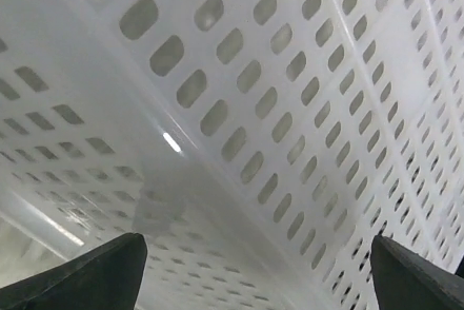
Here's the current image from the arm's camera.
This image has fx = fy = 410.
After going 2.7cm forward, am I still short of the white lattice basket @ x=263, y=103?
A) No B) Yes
A
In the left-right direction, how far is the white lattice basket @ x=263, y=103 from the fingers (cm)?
Left 0.4cm.
